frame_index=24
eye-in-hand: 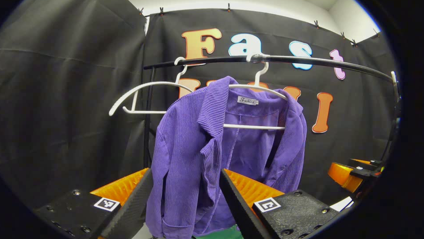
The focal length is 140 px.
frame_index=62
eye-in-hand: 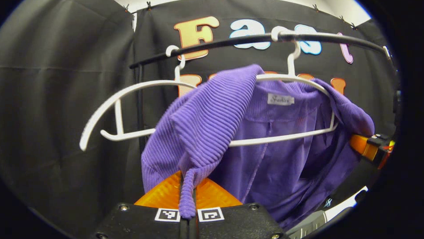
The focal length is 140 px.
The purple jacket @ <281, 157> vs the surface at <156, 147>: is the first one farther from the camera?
Yes
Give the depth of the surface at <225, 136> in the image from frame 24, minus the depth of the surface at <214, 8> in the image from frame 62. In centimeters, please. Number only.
-33.5
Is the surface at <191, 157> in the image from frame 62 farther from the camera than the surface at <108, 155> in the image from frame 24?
No
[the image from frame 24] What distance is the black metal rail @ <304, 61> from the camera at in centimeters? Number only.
23.5
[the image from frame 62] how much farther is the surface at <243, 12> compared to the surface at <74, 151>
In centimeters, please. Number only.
28.8
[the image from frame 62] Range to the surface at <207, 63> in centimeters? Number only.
73.4
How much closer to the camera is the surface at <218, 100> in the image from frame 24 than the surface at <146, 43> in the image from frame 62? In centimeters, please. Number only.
52.0
